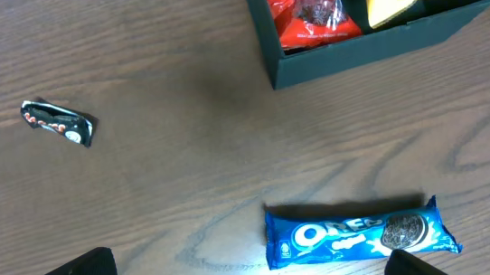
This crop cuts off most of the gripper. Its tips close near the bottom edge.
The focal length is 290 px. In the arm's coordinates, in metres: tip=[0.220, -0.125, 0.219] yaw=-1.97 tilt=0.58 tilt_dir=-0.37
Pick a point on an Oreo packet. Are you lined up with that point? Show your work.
Oreo packet: at (310, 241)
Where the gripper would land: (250, 217)
Gap right in the image ~ 0.058 m
Gap up in the image ~ -0.020 m
Image right, in the arm's axes = (cos(yaw), sin(yaw)) = (cos(-1.97), sin(-1.97)) = (-0.389, -0.921)
Image up, in the arm's axes = (-sin(yaw), cos(yaw)) = (0.921, -0.389)
Move = gap right * image right + gap up * image up = 0.058 * (-0.389, -0.921) + (-0.020) * (0.921, -0.389) = (-0.041, -0.046) m
Target = tip + move = (0.220, -0.125) + (-0.041, -0.046) = (0.179, -0.171) m
Distance to move = sqrt((-0.041)**2 + (-0.046)**2) = 0.062 m
Lined up (within 0.02 m)? 0.062 >= 0.02, so no
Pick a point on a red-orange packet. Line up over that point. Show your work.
Red-orange packet: at (314, 23)
Where the gripper would land: (250, 217)
Gap right in the image ~ 0.061 m
Gap up in the image ~ 0.188 m
Image right, in the arm's axes = (cos(yaw), sin(yaw)) = (cos(-1.97), sin(-1.97)) = (-0.389, -0.921)
Image up, in the arm's axes = (-sin(yaw), cos(yaw)) = (0.921, -0.389)
Move = gap right * image right + gap up * image up = 0.061 * (-0.389, -0.921) + 0.188 * (0.921, -0.389) = (0.149, -0.129) m
Target = tip + move = (0.220, -0.125) + (0.149, -0.129) = (0.369, -0.254) m
Distance to move = sqrt(0.149**2 + (-0.129)**2) = 0.197 m
Lined up to begin with (within 0.02 m)? 0.197 >= 0.02, so no
